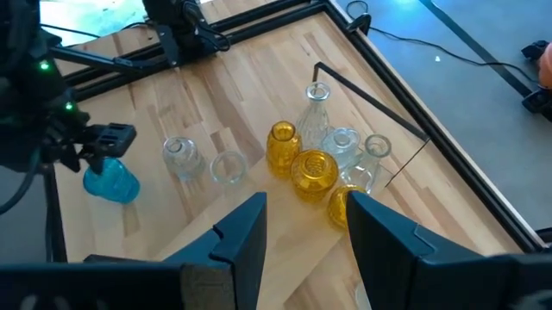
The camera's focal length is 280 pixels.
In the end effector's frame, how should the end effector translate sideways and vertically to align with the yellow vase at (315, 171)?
3.8 cm to the right and 11.1 cm down
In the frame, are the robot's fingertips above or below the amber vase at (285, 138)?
below
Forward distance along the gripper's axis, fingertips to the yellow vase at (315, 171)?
about 27.8 cm
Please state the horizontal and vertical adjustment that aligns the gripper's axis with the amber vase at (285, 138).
0.6 cm to the left and 6.9 cm down
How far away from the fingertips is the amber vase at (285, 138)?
about 31.6 cm
